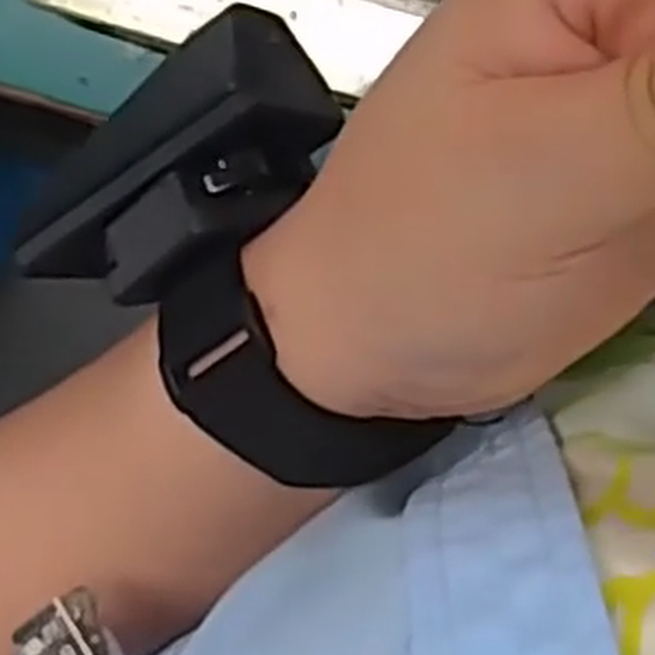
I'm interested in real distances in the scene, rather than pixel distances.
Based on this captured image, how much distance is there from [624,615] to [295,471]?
77mm

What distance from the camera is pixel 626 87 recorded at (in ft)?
0.521

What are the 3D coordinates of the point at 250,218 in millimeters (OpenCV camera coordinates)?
(-14, -21, 216)

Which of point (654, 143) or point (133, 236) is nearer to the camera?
point (654, 143)

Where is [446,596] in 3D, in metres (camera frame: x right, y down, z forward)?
(0.019, 0.042, 0.179)

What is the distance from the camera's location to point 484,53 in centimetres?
17.2

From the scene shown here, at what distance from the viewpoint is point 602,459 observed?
0.207m

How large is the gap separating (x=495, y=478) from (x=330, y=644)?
0.044 m

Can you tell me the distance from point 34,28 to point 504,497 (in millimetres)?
237

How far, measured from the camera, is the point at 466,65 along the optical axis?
174 millimetres

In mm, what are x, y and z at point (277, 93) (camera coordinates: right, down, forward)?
(-10, -46, 216)

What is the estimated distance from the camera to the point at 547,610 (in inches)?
6.71

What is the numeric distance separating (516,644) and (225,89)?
0.364ft

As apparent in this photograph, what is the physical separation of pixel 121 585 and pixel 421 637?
9.5 cm

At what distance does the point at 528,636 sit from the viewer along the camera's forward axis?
0.169 m

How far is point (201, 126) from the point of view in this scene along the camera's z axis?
0.212 m

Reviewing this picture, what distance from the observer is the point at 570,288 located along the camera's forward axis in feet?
0.572

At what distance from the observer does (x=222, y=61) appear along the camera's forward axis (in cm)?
21.3

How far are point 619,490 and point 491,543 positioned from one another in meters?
0.028
